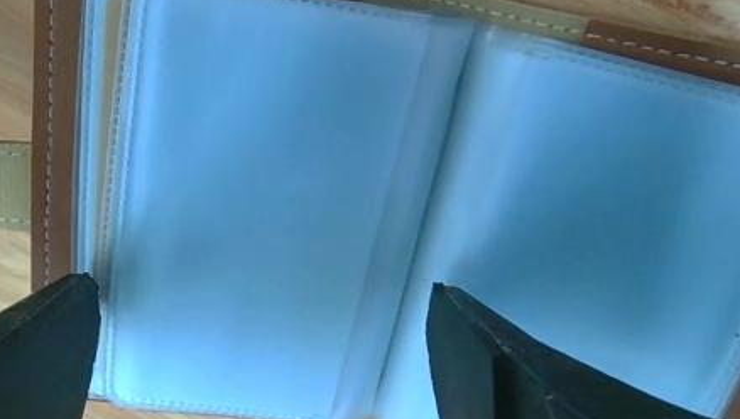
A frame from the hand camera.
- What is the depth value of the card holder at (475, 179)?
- 14.0 centimetres
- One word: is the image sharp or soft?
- Soft
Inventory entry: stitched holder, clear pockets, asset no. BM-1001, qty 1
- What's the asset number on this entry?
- The asset number is BM-1001.
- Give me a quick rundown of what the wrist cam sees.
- An open wallet-like holder with clear, bluish plastic pockets lies on a wood-grain surface. Its edges are brown and tan with light stitching. Two dark gripper fingers come in from the bottom of the frame.
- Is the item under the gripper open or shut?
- It's open, lying flat with both sides showing.
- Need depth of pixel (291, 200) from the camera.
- 13.9 centimetres
